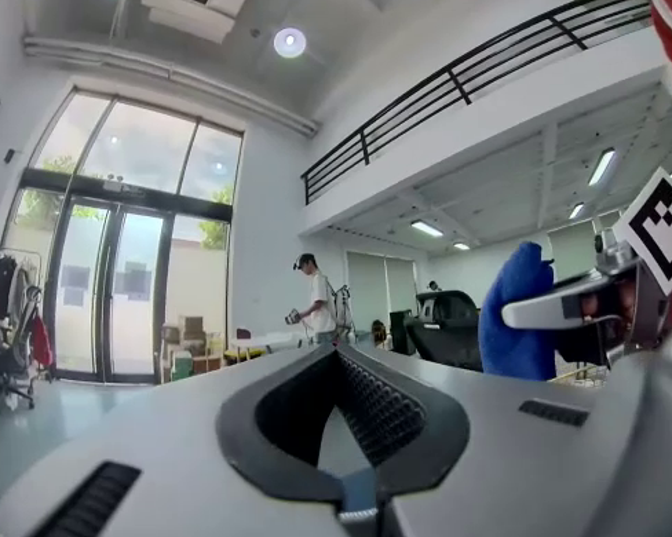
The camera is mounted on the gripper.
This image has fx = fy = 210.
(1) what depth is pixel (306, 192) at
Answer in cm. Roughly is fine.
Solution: 390 cm
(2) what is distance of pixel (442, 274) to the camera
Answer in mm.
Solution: 6163 mm
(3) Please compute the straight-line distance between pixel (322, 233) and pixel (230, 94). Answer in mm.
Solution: 3232 mm
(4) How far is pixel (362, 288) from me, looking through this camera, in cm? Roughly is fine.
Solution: 492 cm
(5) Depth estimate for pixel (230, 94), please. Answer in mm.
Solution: 2708 mm
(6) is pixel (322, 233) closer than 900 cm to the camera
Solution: Yes
